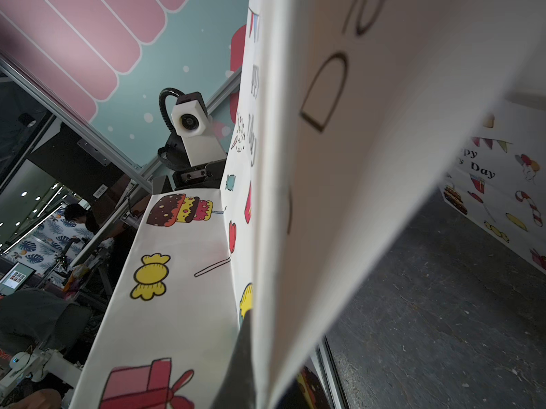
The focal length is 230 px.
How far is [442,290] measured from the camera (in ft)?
1.303

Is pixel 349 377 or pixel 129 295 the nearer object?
pixel 129 295

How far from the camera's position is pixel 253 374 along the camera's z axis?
0.065m

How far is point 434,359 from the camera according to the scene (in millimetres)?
350

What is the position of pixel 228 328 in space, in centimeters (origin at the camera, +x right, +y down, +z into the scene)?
(-2.2, 5.5, 10.9)

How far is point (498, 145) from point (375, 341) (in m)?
0.326

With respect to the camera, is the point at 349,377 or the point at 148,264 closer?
the point at 148,264

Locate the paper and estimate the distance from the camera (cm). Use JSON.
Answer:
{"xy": [185, 300], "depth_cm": 11.8}

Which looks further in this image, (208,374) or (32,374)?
(32,374)

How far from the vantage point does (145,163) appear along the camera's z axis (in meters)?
0.738

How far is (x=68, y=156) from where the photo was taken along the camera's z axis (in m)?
0.739

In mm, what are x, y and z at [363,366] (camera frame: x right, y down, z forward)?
(149, 251, 398)

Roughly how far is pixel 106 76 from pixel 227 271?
741 mm

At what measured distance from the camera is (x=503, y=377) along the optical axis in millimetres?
303

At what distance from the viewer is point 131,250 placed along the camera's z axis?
157 mm

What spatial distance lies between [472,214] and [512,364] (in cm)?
20.7

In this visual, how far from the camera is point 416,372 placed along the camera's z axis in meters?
0.354

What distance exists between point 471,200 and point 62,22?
3.172 feet
